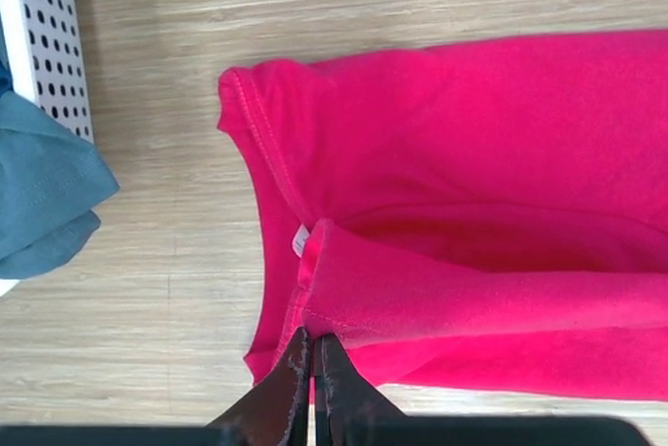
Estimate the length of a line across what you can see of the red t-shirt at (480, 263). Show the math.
True size ≈ 19.9 cm
Endpoints: (480, 42), (480, 388)
Apparent size = 388 - 42 = 346 px
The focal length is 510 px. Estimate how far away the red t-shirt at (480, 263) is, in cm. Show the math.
Depth = focal length × true size / apparent size = 510 × 19.9 / 346 = 29.3 cm
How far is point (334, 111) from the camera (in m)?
0.288
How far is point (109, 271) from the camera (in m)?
0.343
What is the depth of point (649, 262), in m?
0.281
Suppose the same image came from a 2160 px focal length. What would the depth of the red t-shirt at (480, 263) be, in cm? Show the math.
Depth = focal length × true size / apparent size = 2160 × 19.9 / 346 = 124.2 cm
